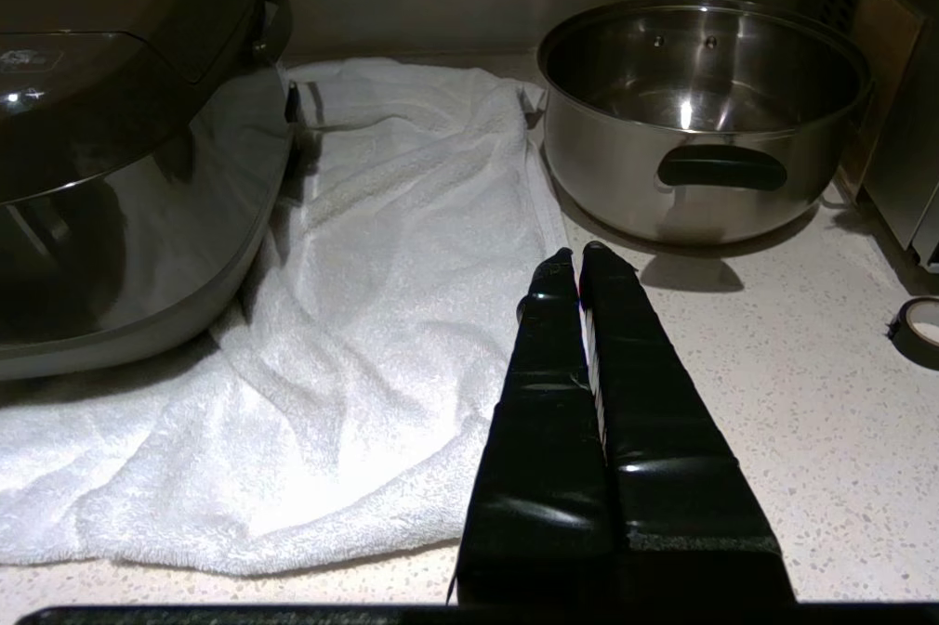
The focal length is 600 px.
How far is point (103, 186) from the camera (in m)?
0.28
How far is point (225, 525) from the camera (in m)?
0.31
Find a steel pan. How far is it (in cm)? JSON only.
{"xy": [703, 114], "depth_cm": 56.0}
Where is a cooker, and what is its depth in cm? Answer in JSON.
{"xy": [98, 162], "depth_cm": 27.7}
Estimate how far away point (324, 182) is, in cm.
53.0
